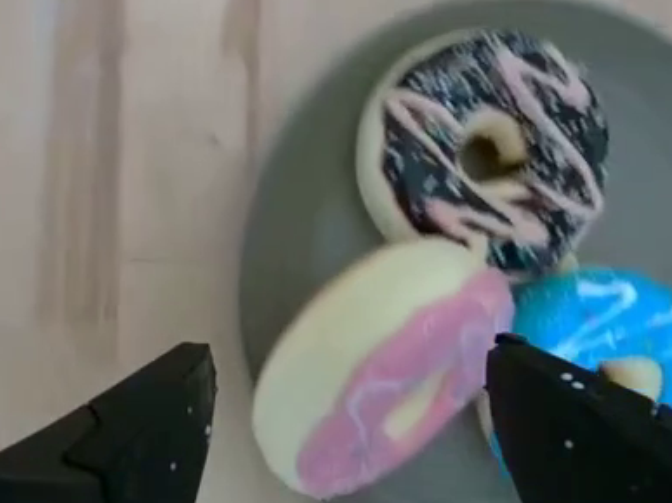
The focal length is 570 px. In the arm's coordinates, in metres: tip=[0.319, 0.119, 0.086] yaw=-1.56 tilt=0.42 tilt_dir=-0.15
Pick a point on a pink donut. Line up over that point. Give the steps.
Pink donut: at (381, 385)
Where the gripper would land: (331, 341)
Gap right in the picture ≈ 0.012 m
Gap up in the picture ≈ -0.011 m
Picture right, in the arm's axes = (cos(yaw), sin(yaw)) = (cos(-1.56), sin(-1.56)) = (0.011, -1.000)
Picture up, in the arm's axes = (-sin(yaw), cos(yaw)) = (1.000, 0.011)
Move = gap right * picture right + gap up * picture up = 0.012 * (0.011, -1.000) + (-0.011) * (1.000, 0.011) = (-0.011, -0.012) m
Goal = tip + move = (0.319, 0.119) + (-0.011, -0.012) = (0.308, 0.107) m
Length of the move = sqrt((-0.011)^2 + (-0.012)^2) = 0.016 m
Lined up before moving (within 0.02 m)? 0.016 < 0.02, so yes
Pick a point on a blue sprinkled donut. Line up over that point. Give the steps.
Blue sprinkled donut: at (615, 361)
Where the gripper would land: (331, 341)
Gap right in the picture ≈ 0.088 m
Gap up in the picture ≈ -0.009 m
Picture right, in the arm's axes = (cos(yaw), sin(yaw)) = (cos(-1.56), sin(-1.56)) = (0.011, -1.000)
Picture up, in the arm's axes = (-sin(yaw), cos(yaw)) = (1.000, 0.011)
Move = gap right * picture right + gap up * picture up = 0.088 * (0.011, -1.000) + (-0.009) * (1.000, 0.011) = (-0.008, -0.088) m
Goal = tip + move = (0.319, 0.119) + (-0.008, -0.088) = (0.311, 0.031) m
Length of the move = sqrt((-0.008)^2 + (-0.088)^2) = 0.088 m
Lined up before moving (within 0.02 m)? 0.088 >= 0.02, so no
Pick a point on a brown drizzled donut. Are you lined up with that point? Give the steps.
Brown drizzled donut: at (485, 143)
Where the gripper would land: (331, 341)
Gap right in the picture ≈ 0.052 m
Gap up in the picture ≈ 0.058 m
Picture right, in the arm's axes = (cos(yaw), sin(yaw)) = (cos(-1.56), sin(-1.56)) = (0.011, -1.000)
Picture up, in the arm's axes = (-sin(yaw), cos(yaw)) = (1.000, 0.011)
Move = gap right * picture right + gap up * picture up = 0.052 * (0.011, -1.000) + 0.058 * (1.000, 0.011) = (0.059, -0.051) m
Goal = tip + move = (0.319, 0.119) + (0.059, -0.051) = (0.378, 0.068) m
Length of the move = sqrt(0.059^2 + (-0.051)^2) = 0.078 m
Lined up (within 0.02 m)? 0.078 >= 0.02, so no
